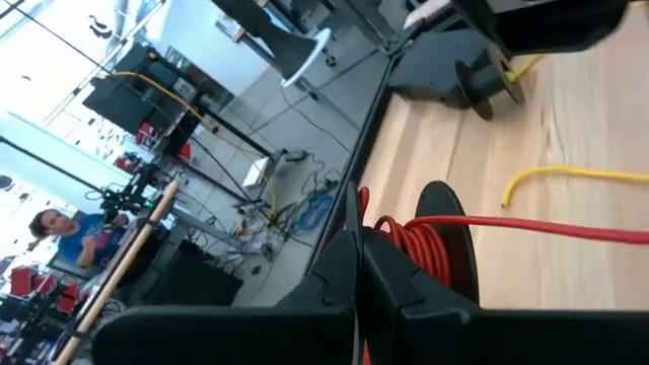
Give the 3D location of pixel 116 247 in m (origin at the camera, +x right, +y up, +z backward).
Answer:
(-1.451, -0.428, -2.239)

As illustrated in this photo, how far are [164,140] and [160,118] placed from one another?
0.542ft

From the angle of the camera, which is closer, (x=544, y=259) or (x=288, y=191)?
(x=544, y=259)

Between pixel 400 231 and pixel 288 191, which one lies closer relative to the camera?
pixel 400 231

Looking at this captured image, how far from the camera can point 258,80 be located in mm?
5678

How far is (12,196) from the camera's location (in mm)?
2799

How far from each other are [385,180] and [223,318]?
0.39 metres

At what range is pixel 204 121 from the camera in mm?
2607

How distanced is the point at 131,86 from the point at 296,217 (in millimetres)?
1466

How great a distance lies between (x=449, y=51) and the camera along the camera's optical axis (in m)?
0.38

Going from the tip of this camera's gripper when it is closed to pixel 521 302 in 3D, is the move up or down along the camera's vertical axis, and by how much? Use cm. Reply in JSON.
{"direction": "down", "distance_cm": 5.9}

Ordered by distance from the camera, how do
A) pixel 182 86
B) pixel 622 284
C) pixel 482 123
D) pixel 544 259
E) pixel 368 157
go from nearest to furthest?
pixel 622 284, pixel 544 259, pixel 482 123, pixel 368 157, pixel 182 86

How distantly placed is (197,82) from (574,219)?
262.8cm

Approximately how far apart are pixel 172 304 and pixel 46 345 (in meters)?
0.90

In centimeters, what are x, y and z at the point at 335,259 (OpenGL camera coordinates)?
(0.2, -1.7, -7.8)

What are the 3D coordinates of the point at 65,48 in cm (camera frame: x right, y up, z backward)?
(-355.6, 186.9, -441.1)

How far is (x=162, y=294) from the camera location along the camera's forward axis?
205.2 centimetres

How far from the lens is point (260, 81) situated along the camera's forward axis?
5559mm

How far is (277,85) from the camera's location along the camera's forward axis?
16.252ft

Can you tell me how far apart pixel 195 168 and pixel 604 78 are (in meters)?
2.74

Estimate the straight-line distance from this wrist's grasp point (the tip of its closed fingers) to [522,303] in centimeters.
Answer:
17.0

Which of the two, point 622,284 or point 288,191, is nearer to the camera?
point 622,284

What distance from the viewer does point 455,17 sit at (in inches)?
18.25

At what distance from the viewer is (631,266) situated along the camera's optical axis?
0.602ft

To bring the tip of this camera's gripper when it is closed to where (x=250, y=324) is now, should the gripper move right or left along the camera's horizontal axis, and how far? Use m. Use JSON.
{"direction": "left", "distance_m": 0.018}

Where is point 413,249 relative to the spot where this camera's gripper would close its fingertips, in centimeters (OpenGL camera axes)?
(1.9, -0.3, -0.1)

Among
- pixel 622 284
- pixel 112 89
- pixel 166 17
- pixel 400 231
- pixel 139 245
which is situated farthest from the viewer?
pixel 166 17
